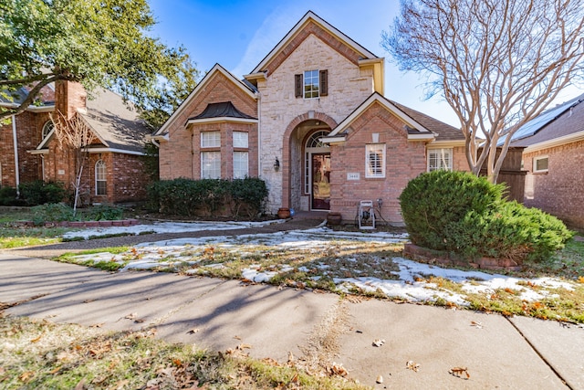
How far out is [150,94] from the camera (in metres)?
17.9

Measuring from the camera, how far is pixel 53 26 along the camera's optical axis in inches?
404

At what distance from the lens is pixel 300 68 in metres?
13.1

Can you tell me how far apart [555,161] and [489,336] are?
1380 cm

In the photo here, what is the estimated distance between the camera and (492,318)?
3.08m

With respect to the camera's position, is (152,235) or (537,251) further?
(152,235)

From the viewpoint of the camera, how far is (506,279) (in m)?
4.40

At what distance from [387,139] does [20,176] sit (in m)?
21.0

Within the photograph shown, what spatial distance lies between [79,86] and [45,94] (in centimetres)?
487

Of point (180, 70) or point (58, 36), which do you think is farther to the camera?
point (180, 70)

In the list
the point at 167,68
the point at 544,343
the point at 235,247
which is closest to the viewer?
the point at 544,343

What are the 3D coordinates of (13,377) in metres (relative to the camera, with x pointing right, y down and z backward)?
(-2.06, 1.35, -2.10)

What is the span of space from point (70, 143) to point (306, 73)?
37.1ft

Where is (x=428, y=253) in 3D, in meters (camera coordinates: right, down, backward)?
(2.68, 1.15, -5.60)

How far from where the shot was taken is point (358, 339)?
2672mm

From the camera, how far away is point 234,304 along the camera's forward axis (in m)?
3.41

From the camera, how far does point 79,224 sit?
397 inches

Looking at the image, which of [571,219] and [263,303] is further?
[571,219]

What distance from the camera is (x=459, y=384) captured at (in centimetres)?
207

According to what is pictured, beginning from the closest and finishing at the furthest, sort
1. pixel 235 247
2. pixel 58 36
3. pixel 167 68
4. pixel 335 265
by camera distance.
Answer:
pixel 335 265
pixel 235 247
pixel 58 36
pixel 167 68

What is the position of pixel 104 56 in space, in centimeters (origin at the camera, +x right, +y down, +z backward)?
(-838, -619, -1273)

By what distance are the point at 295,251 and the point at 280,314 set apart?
3.04 metres

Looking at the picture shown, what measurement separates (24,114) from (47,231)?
1399cm
